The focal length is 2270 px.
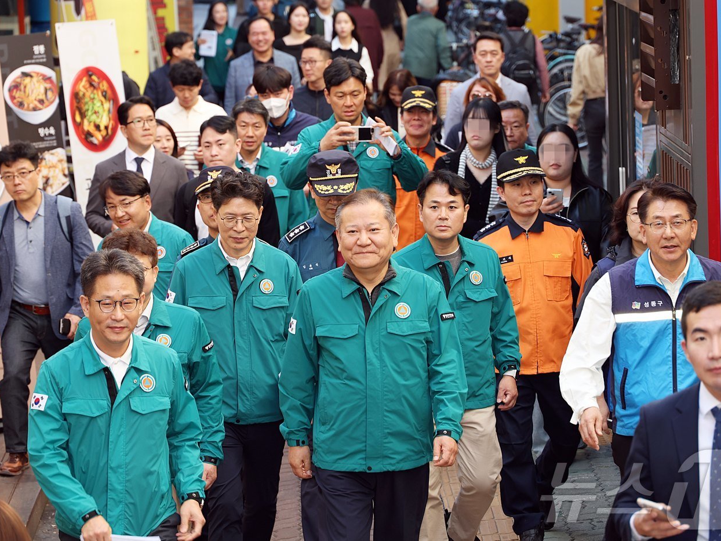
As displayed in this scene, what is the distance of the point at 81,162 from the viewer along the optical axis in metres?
20.3

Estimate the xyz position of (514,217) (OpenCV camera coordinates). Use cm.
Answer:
(93, -32, 1371)

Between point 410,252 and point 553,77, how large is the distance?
21.6 m

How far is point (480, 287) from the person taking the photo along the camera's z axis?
41.0 feet

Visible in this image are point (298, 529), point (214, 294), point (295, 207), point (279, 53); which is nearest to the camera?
point (214, 294)

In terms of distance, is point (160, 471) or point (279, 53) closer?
point (160, 471)

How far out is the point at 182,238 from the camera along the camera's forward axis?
14.3m

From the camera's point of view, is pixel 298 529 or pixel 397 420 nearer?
pixel 397 420

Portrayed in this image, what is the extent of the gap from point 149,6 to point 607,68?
9.91m

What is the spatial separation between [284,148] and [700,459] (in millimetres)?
11853

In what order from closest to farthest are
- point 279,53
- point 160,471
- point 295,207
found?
point 160,471 → point 295,207 → point 279,53

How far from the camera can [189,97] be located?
21.3m

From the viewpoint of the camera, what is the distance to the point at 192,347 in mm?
10924

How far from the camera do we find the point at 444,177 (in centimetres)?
1273

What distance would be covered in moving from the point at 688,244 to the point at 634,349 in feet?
1.78

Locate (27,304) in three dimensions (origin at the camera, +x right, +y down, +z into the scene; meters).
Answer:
(-2.36, 0.24, 16.10)

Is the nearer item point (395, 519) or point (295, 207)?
point (395, 519)

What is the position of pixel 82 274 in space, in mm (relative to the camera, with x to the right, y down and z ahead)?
(-1181, 17, 9612)

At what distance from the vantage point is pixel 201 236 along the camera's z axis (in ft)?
54.1

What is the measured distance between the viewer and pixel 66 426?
9.28 metres

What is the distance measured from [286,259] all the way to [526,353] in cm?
174

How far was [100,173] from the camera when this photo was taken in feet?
58.1

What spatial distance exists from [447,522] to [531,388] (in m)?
0.95
